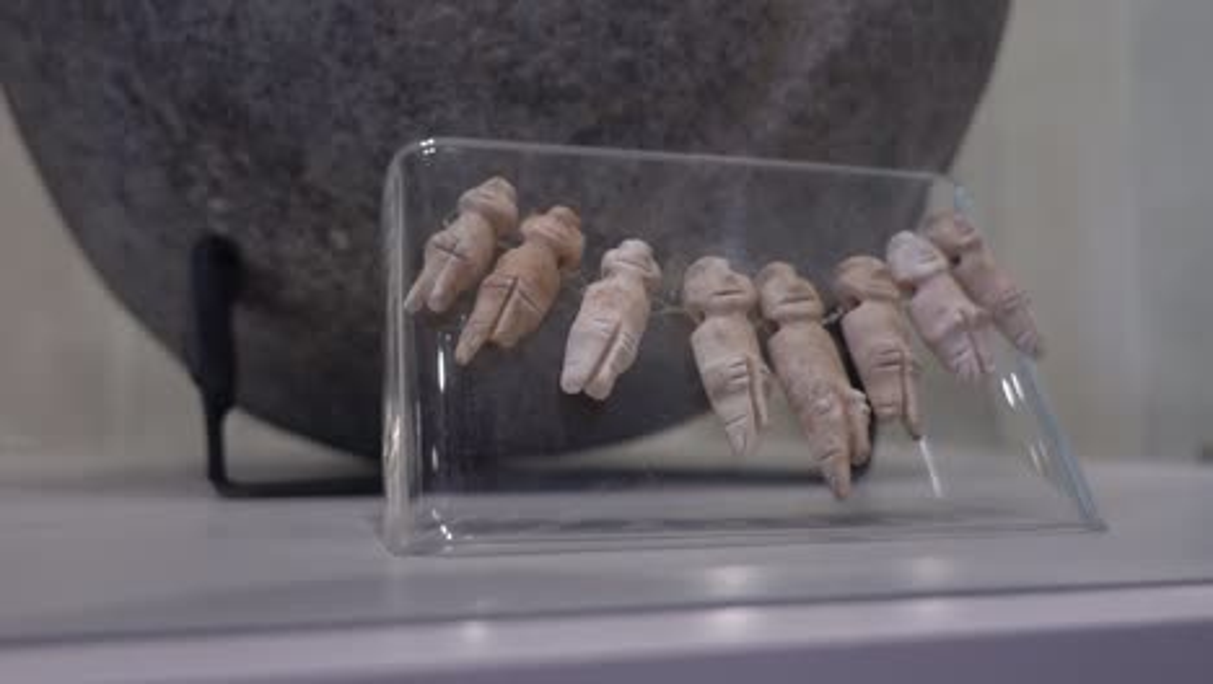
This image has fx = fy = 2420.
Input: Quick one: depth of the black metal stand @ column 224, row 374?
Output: 53.7 centimetres
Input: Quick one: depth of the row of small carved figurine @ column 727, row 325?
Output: 44.7 centimetres
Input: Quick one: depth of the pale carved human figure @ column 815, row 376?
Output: 44.4 centimetres
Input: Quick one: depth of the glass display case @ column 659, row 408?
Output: 46.5 centimetres
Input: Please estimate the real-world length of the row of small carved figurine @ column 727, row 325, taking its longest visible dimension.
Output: 11.6 centimetres
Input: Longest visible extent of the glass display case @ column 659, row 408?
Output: 13.0 centimetres
